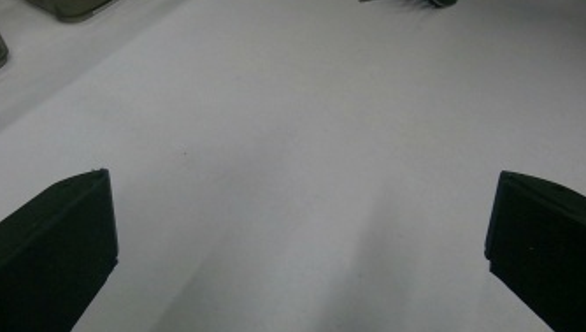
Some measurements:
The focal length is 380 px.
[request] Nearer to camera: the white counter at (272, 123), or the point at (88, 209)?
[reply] point at (88, 209)
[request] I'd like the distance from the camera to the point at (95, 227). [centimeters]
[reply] 7.7
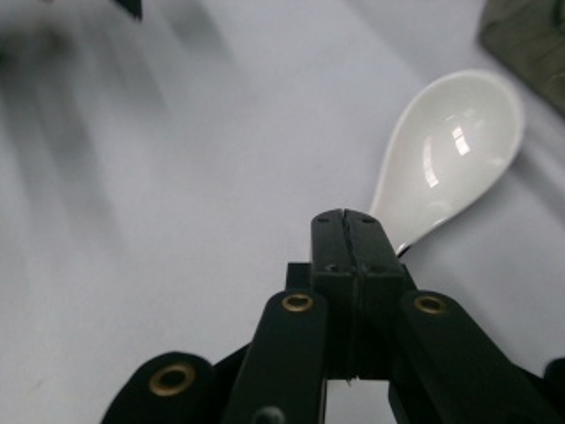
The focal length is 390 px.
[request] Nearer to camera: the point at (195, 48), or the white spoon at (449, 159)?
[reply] white spoon at (449, 159)
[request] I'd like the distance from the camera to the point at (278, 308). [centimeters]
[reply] 6.7
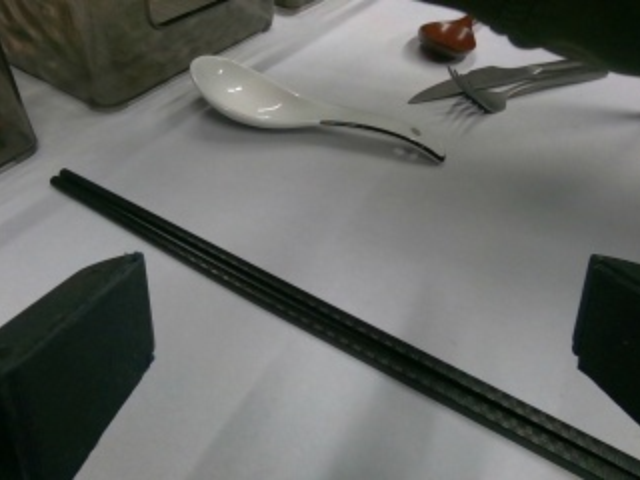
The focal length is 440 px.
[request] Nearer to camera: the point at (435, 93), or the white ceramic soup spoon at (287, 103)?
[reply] white ceramic soup spoon at (287, 103)
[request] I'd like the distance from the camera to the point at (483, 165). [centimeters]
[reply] 23.6
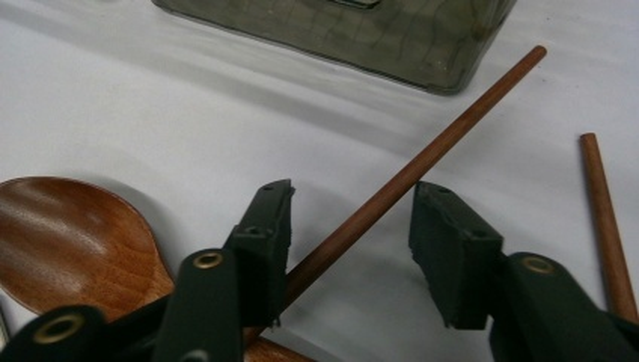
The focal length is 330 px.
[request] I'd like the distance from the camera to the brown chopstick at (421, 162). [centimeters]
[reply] 11.8
